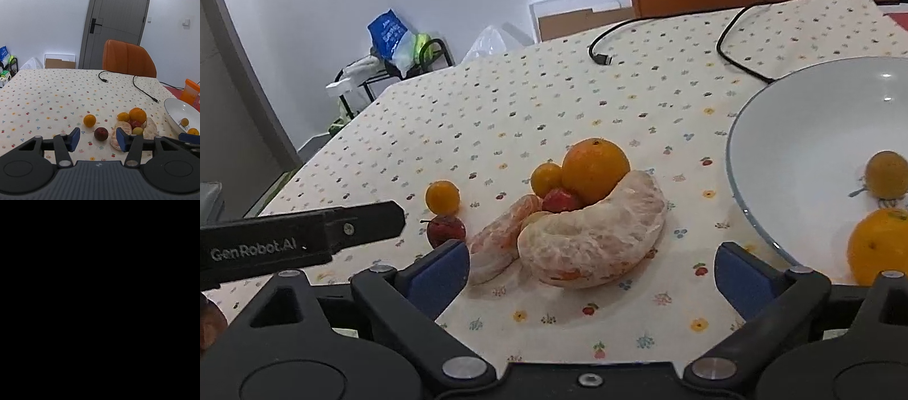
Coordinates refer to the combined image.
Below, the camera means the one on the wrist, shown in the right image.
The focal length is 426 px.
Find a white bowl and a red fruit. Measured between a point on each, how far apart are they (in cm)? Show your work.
White bowl: pixel (806, 109), depth ≈ 24.2 cm
Red fruit: pixel (562, 202), depth ≈ 24.0 cm
Gap in the image plane ≈ 16.1 cm
Depth gap = 24.2 − 24.0 = 0.2 cm
Straight-line distance = √(gap in the image plane² + depth gap²) = √(16.1² + 0.2²) = 16.1 cm
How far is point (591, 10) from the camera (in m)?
1.664
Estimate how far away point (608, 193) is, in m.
0.246
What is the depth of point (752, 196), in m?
0.182
